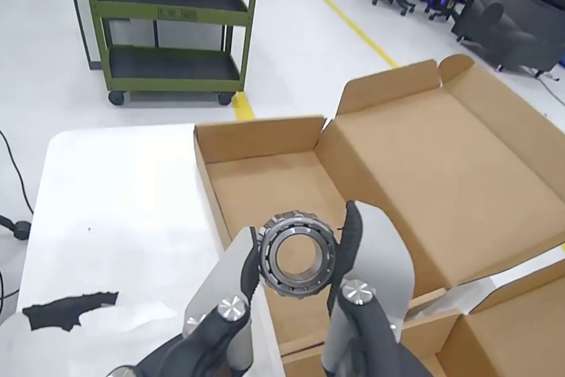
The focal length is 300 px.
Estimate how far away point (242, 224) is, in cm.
40.3
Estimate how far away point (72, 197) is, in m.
0.389
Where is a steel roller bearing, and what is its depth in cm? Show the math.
Location: (295, 223)
Endpoints: (297, 211), (297, 297)
Apparent size = 297 - 211 = 86 px
Real size ≈ 3.6 cm
Distance = focal length × real size / apparent size = 300 × 3.6 / 86 = 12.6 cm
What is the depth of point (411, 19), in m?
3.000
